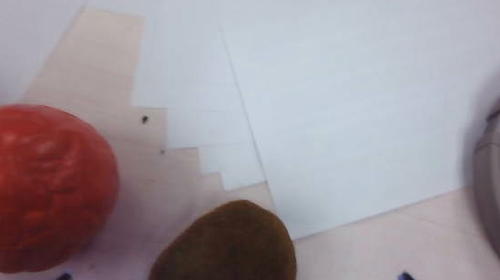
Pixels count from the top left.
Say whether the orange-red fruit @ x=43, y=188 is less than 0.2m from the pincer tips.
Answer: yes
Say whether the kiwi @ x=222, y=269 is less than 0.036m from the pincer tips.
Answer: no
